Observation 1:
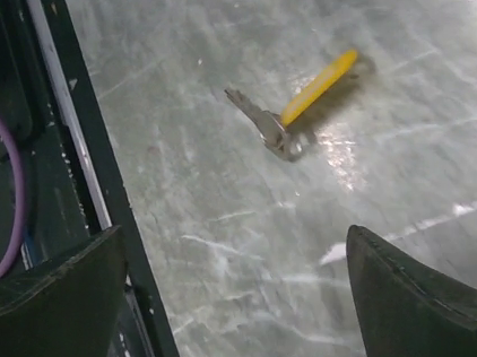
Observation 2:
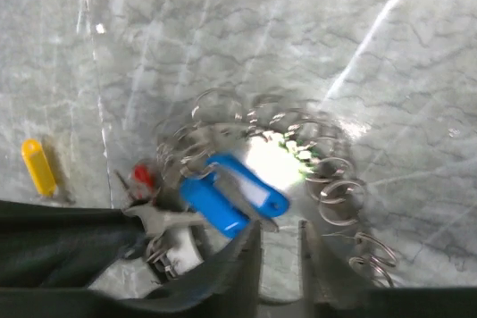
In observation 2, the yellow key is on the left.
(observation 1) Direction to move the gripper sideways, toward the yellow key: right.
